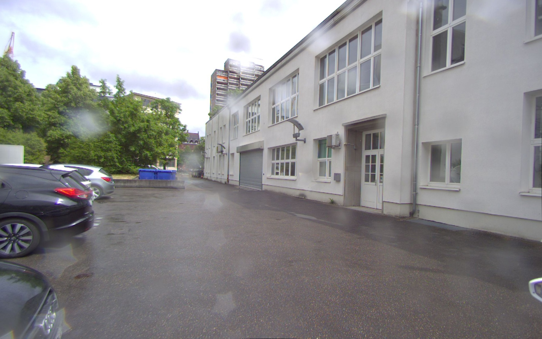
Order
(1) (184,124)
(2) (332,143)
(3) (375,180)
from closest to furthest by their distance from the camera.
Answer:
(3) (375,180) → (2) (332,143) → (1) (184,124)

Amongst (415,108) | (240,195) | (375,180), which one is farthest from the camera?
(240,195)

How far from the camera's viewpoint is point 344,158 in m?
12.3

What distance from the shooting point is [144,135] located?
25.3 meters

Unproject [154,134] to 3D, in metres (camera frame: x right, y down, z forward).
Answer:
(-11.81, -3.57, 27.72)

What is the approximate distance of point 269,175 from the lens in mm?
20160

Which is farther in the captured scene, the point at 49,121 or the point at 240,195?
the point at 49,121

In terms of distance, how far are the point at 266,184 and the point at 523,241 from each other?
1567 cm

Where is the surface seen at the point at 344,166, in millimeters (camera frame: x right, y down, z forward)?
(3173, -213, 12355)

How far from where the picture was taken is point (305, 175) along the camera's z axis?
15367mm

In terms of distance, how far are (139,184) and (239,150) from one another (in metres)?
10.4

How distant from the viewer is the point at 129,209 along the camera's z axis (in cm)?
942

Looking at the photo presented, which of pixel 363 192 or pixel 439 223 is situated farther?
pixel 363 192

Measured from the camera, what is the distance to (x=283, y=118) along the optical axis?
18023 mm

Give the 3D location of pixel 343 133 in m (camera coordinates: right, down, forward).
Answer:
(3.15, -1.65, 12.44)

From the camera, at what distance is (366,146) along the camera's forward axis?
1255 cm

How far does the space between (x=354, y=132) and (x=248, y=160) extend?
46.1ft

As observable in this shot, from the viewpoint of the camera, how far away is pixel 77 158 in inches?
948

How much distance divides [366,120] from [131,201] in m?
10.1

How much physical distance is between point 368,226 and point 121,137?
22.4m

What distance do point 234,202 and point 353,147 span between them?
5831 mm

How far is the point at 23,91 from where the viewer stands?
107 ft
